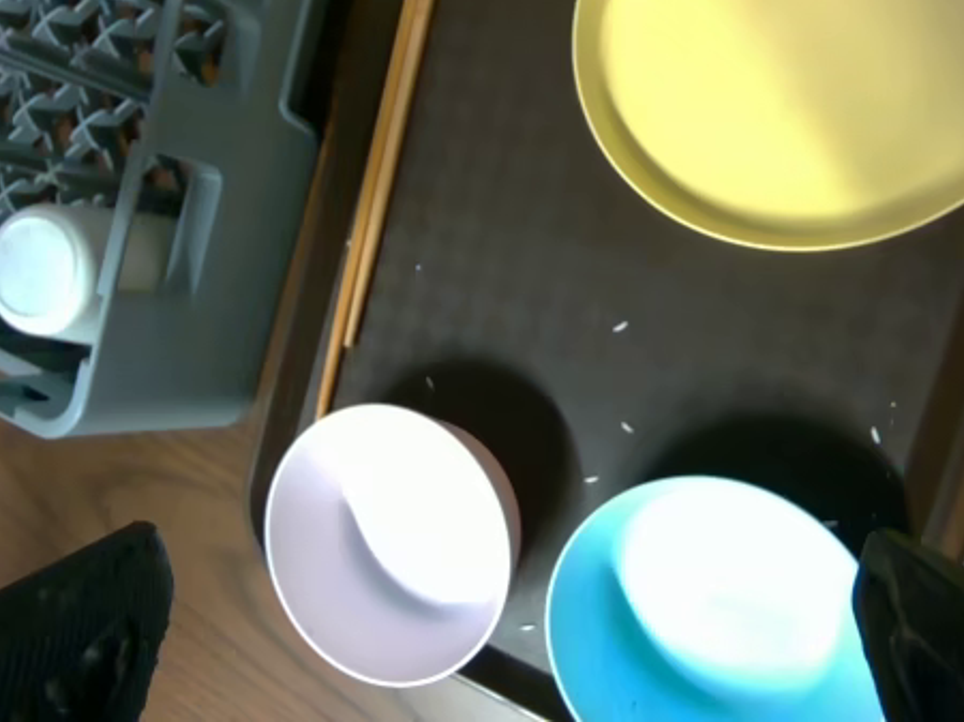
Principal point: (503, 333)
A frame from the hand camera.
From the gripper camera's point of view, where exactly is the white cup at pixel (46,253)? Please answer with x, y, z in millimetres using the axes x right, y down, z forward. (-195, -34, 293)
